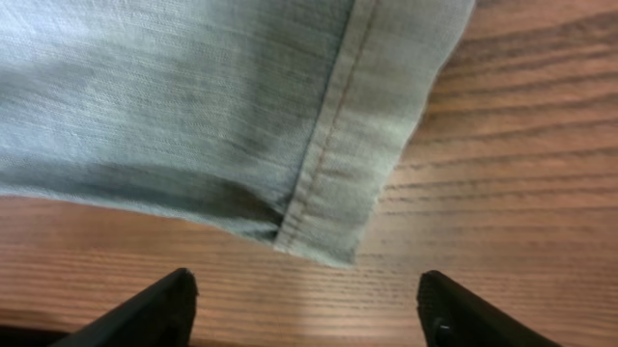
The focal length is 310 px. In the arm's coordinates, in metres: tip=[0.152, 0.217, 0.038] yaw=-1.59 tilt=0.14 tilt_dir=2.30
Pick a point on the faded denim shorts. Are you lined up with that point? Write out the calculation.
Faded denim shorts: at (215, 112)
Spot straight below the gripper: (317, 201)
Offset right in the picture ≈ -0.041 m
Offset up in the picture ≈ 0.036 m
Picture right, in the arm's axes = (cos(yaw), sin(yaw)) = (cos(-1.59), sin(-1.59)) = (-0.019, -1.000)
Picture up, in the arm's axes = (-sin(yaw), cos(yaw)) = (1.000, -0.019)
Move = offset right * picture right + offset up * picture up = -0.041 * (-0.019, -1.000) + 0.036 * (1.000, -0.019) = (0.037, 0.040) m
New position = tip + move = (0.152, 0.217) + (0.037, 0.040) = (0.189, 0.257) m
Distance to move = sqrt(0.037^2 + 0.040^2) = 0.054 m
Lined up (within 0.02 m)? 0.054 >= 0.02, so no
